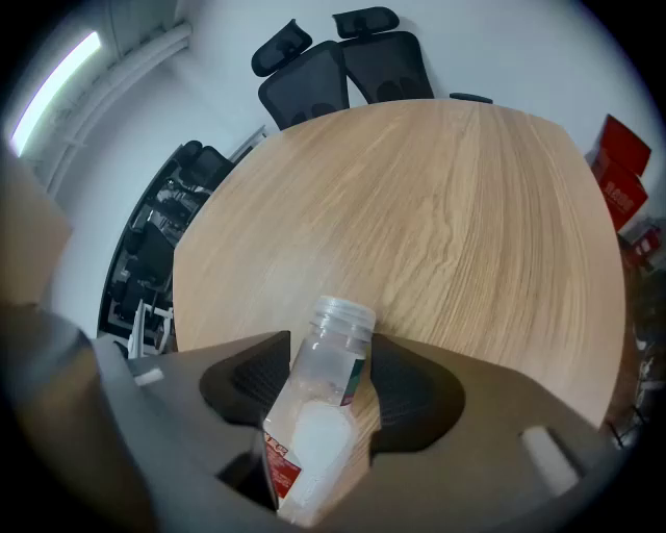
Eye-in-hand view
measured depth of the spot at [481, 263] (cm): 7.7
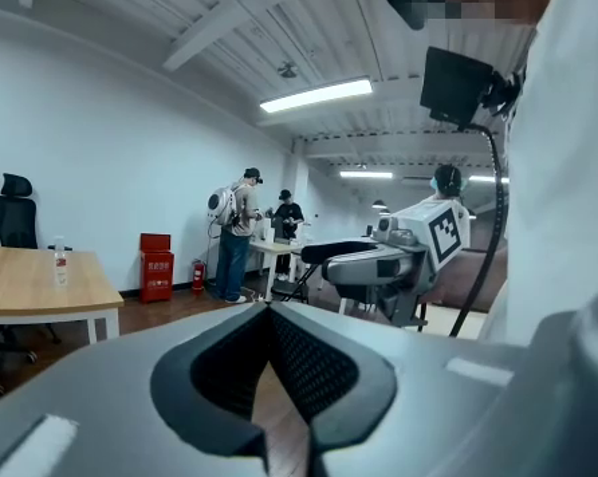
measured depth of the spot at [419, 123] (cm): 228.5
